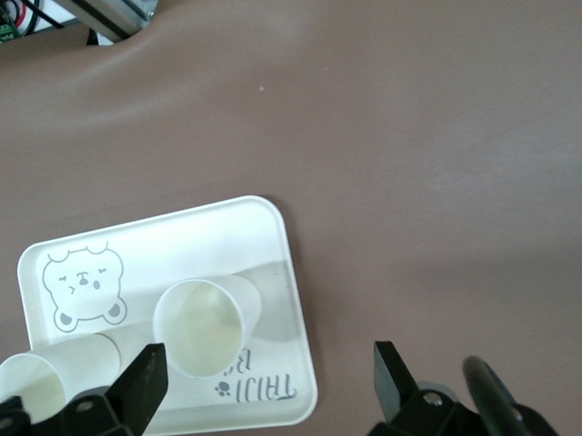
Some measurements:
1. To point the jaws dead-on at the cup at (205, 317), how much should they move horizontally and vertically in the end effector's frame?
To center the cup at (205, 317) on the tool axis, the gripper moves 2.8 inches to the left and 2.1 inches down.
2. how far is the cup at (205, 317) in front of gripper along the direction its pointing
The cup at (205, 317) lies ahead of the gripper tips, along the gripper axis, by 6.6 inches.
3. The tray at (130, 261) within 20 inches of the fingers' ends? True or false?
True.
